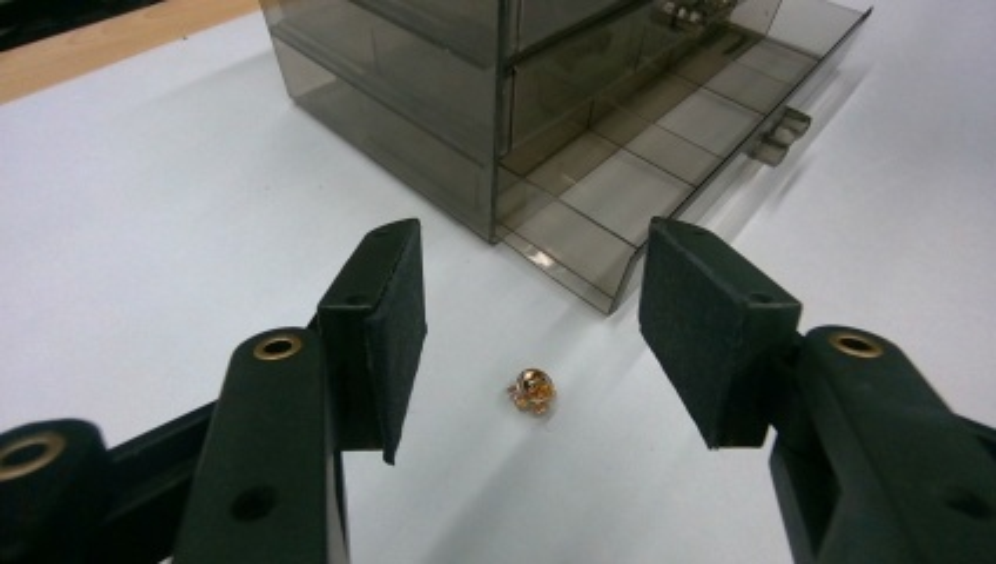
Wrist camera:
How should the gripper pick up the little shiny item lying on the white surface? Centre the fingers over it, lower them close to the surface and close them slowly with a light grip, since it is small and may be delicate.
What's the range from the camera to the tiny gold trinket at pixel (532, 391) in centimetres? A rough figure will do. From the lens, the tiny gold trinket at pixel (532, 391) is about 15 cm away.
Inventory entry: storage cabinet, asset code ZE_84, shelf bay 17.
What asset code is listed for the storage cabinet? ZE_84
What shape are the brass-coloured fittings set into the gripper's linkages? They are round rings with a hole in the middle.
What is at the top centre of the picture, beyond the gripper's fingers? It is a translucent smoky-grey plastic drawer unit with its bottom drawer pulled open.
